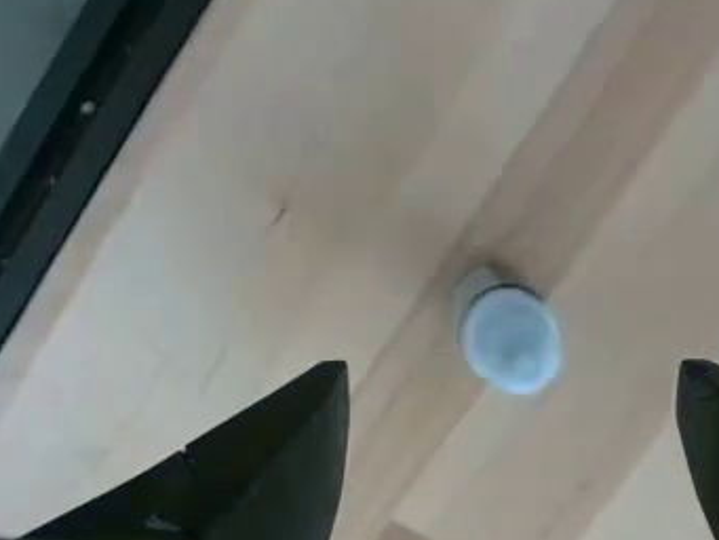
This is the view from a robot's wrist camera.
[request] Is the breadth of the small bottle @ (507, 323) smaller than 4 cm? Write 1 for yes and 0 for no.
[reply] 1
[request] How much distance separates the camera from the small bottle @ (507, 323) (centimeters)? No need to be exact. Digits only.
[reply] 13
